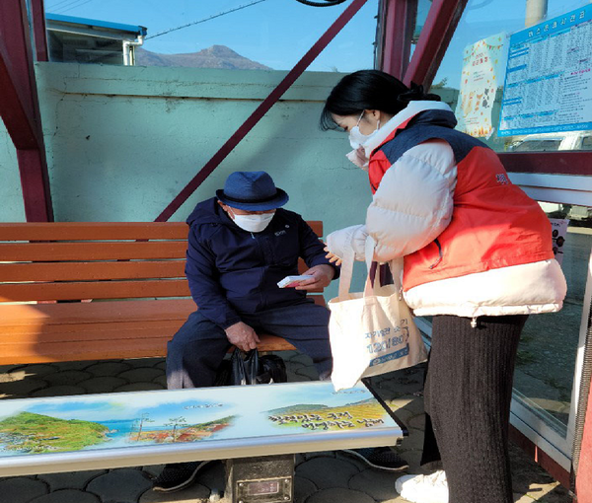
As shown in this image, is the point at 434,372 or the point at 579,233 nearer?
the point at 434,372

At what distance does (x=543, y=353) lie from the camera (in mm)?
2662

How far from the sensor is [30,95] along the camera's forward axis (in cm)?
353

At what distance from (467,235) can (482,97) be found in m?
1.58

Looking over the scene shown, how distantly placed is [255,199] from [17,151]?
1.98 meters

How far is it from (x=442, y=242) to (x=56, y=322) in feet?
7.40

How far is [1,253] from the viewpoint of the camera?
10.3 ft

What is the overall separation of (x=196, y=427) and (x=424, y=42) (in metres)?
2.63

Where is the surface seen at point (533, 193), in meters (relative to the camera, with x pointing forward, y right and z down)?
(2.45, 1.07, -0.26)

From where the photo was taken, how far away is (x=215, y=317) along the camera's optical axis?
2.55 meters

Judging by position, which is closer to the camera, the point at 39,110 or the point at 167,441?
the point at 167,441

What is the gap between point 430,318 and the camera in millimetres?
3639

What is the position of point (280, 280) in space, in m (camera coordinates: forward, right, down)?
(2.75, -0.08, 0.15)

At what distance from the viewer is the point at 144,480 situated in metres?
2.39

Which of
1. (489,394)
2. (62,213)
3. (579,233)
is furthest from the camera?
(62,213)

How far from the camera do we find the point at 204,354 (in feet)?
8.07

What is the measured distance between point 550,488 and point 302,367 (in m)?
1.70

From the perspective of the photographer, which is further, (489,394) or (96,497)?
(96,497)

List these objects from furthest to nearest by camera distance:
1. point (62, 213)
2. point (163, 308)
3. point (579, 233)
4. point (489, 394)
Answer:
point (62, 213), point (163, 308), point (579, 233), point (489, 394)

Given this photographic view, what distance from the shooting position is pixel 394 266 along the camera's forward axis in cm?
185

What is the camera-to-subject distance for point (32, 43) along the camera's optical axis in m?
3.89

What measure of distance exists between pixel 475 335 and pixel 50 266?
253 cm

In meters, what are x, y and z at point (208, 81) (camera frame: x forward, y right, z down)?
(3.96, -0.64, -1.24)
